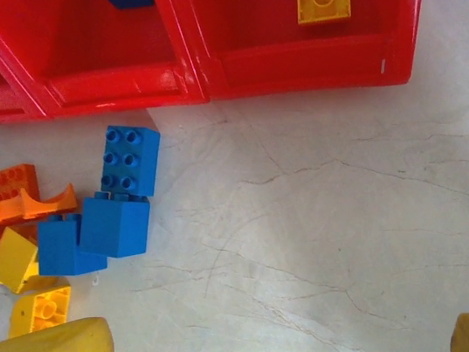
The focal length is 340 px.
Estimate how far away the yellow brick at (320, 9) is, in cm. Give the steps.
Physical size ≈ 3.2 cm
Edges: (298, 9), (350, 9)
Size in the image = 350 - 298 = 52 px
Depth = focal length × physical size / size in the image = 340 × 3.2 / 52 = 20.9 cm
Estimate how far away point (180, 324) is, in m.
0.251
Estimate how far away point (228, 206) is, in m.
0.244
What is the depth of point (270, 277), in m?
0.237
